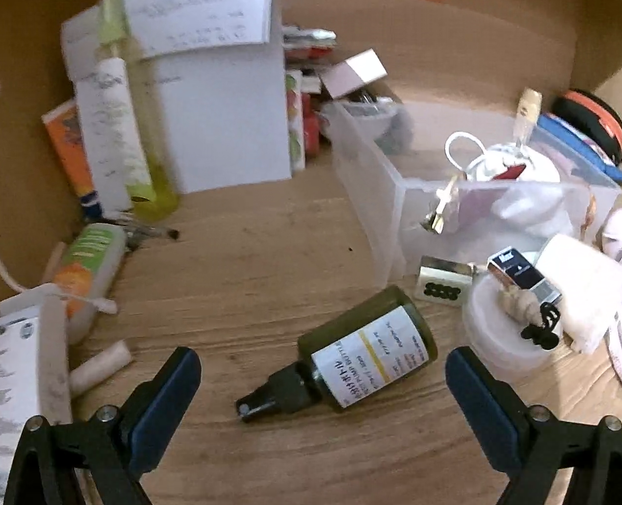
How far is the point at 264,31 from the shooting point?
168mm

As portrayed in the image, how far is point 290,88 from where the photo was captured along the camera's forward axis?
0.859 ft

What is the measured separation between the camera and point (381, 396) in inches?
5.47

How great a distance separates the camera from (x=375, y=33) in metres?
0.315

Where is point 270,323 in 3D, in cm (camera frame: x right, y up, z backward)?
(-2.5, -4.2, -17.6)

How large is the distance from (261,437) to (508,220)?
199mm

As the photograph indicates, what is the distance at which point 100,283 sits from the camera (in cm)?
18.2

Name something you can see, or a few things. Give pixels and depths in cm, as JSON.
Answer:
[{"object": "dark olive bottle", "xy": [368, 347], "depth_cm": 11.5}]

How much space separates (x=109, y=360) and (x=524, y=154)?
31.5 cm

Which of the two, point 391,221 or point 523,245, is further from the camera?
point 523,245

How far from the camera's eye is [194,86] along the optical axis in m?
0.229

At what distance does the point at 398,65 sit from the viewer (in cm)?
35.0

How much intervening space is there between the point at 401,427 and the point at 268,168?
0.837 ft

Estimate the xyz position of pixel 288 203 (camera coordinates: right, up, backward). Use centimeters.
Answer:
(-2.1, 4.4, -26.9)

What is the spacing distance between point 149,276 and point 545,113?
0.602 m

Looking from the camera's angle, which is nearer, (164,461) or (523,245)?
(164,461)

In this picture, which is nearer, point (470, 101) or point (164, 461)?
point (164, 461)

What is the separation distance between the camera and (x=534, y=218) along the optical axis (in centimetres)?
17.4
